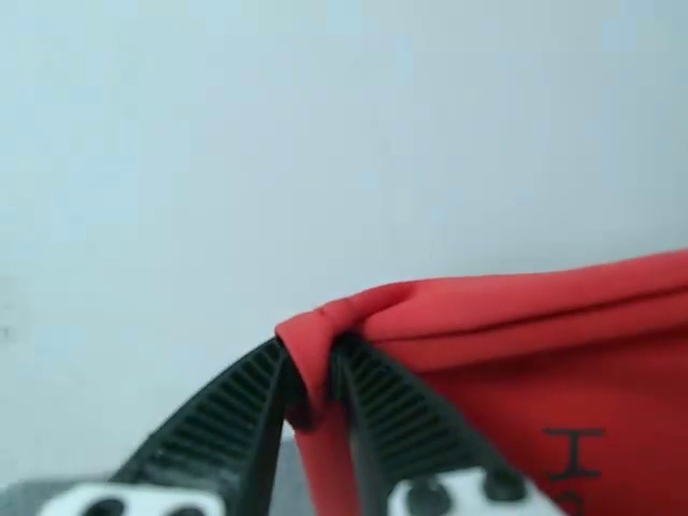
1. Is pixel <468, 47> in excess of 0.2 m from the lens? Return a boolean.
true
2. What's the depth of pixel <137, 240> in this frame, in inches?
Estimated at 14.7 in.
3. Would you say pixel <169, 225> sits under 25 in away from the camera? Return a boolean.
true
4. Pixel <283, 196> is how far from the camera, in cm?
About 36.3 cm.
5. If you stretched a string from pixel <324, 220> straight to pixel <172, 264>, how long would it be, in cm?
Looks like 12.6 cm.
